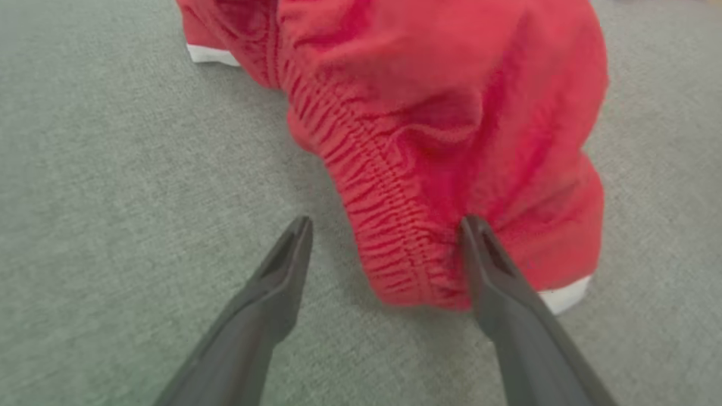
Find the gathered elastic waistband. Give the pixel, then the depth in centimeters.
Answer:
(382, 232), 10.0 centimeters

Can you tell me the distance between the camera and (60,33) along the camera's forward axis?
182mm

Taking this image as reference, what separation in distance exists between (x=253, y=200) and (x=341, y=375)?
6.4 centimetres

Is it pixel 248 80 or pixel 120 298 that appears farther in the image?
pixel 248 80

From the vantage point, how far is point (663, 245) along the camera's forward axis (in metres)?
0.144

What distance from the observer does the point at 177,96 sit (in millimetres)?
157

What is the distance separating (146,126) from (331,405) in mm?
120

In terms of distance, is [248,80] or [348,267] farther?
[248,80]

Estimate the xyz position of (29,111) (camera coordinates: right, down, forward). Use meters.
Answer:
(-0.125, -0.034, 0.142)

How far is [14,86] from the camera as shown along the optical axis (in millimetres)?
151

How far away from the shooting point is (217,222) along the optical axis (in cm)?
12.0

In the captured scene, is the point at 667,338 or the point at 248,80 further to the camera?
the point at 248,80

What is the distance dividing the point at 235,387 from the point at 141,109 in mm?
127

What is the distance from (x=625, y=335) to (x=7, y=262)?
0.631 feet

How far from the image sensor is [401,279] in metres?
0.102

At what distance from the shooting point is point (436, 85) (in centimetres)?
9.2

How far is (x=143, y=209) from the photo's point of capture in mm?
119

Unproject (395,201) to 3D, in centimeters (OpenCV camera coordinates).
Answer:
(1.0, 0.0, 9.8)
